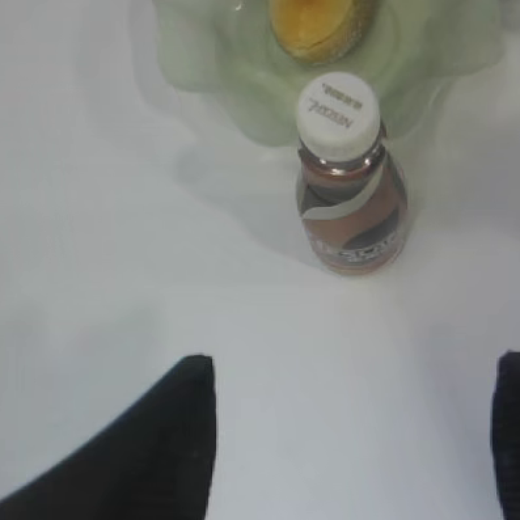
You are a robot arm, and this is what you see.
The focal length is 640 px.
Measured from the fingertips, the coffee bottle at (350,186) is 16 cm away.
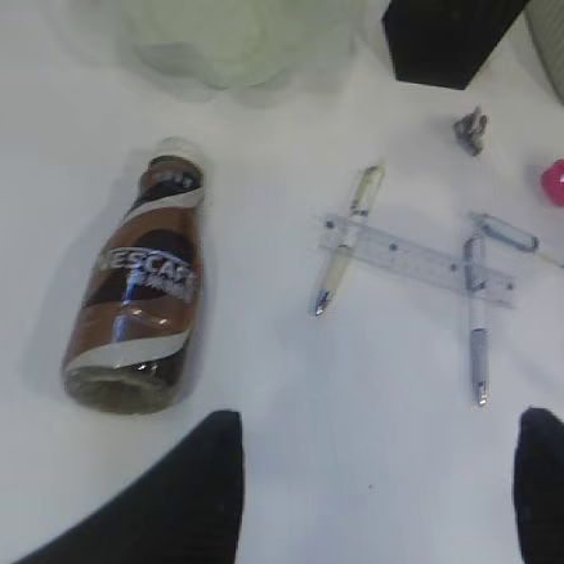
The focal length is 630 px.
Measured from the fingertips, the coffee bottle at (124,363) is 21 cm away.
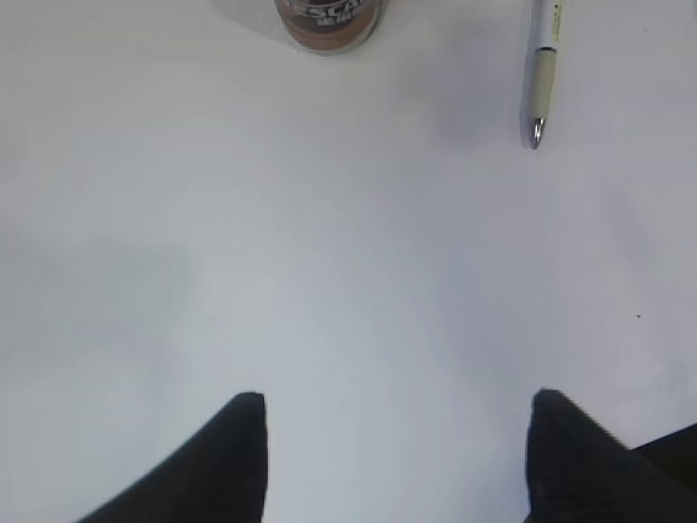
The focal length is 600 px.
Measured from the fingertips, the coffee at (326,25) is 24 cm away.
